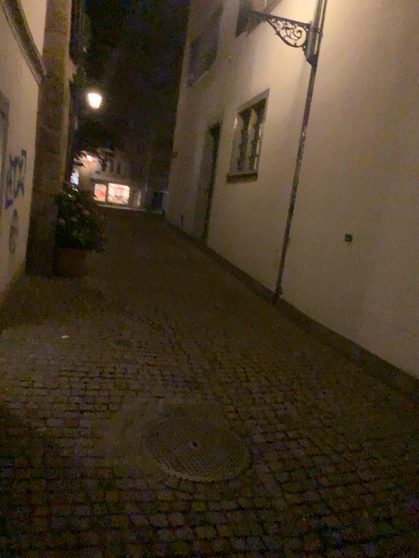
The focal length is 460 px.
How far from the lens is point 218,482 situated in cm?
266

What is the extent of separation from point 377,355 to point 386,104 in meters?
2.43

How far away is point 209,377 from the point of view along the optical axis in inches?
159

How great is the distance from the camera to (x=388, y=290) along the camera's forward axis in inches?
169

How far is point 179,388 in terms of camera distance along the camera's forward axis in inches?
148

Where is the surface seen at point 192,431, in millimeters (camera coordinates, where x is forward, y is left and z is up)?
(3139, 113, -1077)

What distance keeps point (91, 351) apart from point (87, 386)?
68 cm

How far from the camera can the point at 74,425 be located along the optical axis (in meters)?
2.97

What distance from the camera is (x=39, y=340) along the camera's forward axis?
418 cm

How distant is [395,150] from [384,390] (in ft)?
7.23

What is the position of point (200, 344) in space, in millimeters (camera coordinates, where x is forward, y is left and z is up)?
(4797, 82, -742)

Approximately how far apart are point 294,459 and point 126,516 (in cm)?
118

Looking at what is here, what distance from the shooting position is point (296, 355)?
4.73 m

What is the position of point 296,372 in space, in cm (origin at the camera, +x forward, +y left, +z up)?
(430, -82, -93)

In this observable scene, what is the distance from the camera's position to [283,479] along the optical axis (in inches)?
109

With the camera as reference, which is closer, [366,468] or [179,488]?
[179,488]

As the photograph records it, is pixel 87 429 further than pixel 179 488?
Yes

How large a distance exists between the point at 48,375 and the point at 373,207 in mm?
3355

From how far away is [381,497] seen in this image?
264 centimetres

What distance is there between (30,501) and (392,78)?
178 inches
